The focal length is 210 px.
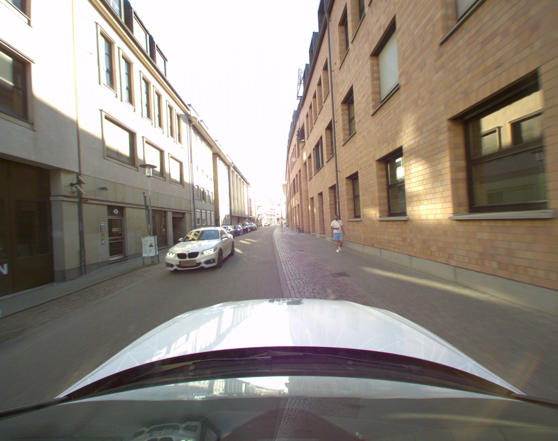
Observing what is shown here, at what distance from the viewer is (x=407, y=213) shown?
590cm

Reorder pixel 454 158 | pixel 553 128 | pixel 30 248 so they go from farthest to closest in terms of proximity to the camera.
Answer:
pixel 30 248 → pixel 454 158 → pixel 553 128

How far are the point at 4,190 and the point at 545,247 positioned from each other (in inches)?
504

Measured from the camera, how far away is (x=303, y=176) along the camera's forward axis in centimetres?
2209

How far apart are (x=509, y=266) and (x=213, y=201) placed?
26.6 metres

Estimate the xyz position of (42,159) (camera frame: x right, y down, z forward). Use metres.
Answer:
(-8.06, -1.99, 7.00)

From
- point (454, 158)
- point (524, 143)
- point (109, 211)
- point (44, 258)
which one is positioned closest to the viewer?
point (524, 143)

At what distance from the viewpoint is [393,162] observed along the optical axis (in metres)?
7.71

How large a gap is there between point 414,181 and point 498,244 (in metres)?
2.46

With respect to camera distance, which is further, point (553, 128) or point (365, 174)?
point (365, 174)

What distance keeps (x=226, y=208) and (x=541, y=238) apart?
33.2 meters

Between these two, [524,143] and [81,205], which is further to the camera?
[81,205]

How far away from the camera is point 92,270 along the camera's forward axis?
880 cm

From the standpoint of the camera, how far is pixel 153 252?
930 cm

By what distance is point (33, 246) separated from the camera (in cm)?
798

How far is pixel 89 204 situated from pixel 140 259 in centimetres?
349

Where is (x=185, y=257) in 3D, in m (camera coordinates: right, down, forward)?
(-3.12, 1.21, 6.66)

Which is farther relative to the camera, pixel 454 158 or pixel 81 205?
pixel 81 205

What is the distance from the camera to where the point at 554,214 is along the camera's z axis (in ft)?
9.51

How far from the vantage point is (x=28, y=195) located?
7047 mm

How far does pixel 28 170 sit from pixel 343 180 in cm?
1224

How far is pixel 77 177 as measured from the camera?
8.12 m

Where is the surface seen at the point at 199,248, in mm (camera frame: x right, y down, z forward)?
(-2771, 973, 6975)
